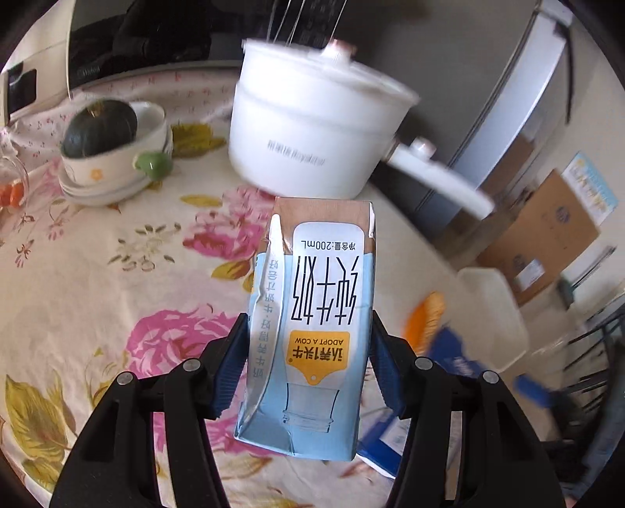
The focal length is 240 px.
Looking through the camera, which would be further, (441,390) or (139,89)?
(139,89)

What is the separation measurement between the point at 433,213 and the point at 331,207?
409 millimetres

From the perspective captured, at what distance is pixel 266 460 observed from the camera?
130mm

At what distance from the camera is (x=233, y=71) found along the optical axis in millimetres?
329

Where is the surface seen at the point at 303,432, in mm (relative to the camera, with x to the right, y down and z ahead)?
(-2, 75, 84)

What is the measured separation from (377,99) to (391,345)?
0.215m

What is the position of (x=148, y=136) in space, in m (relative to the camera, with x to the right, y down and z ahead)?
(-0.173, -0.132, 0.194)

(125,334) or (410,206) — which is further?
(410,206)

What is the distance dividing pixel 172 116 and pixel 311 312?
44.2 centimetres

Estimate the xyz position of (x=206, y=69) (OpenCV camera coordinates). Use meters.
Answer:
(-0.176, -0.329, 0.295)

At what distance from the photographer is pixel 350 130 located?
0.217m

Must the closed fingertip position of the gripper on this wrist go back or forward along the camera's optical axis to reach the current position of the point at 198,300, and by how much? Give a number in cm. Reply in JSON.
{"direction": "forward", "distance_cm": 6.4}

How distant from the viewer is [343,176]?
0.274m

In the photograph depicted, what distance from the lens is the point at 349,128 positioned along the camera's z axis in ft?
0.706

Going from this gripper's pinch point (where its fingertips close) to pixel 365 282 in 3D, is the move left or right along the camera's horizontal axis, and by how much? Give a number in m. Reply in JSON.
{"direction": "right", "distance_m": 0.026}

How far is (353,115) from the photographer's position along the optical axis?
0.202 m

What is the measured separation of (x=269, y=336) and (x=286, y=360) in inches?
0.52

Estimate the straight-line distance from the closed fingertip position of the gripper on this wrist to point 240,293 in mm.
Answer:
101

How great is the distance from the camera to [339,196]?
12.08 inches

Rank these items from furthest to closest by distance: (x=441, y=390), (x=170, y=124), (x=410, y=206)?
(x=410, y=206) > (x=170, y=124) > (x=441, y=390)

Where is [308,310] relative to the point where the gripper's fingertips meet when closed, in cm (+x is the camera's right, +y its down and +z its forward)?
(0.0, -1.2, -2.7)

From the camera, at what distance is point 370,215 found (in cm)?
11.7

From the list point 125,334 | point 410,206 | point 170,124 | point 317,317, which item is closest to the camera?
point 317,317

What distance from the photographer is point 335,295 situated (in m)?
0.105

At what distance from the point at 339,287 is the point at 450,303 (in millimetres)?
255

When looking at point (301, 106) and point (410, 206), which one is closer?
point (301, 106)

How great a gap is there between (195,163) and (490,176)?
488 millimetres
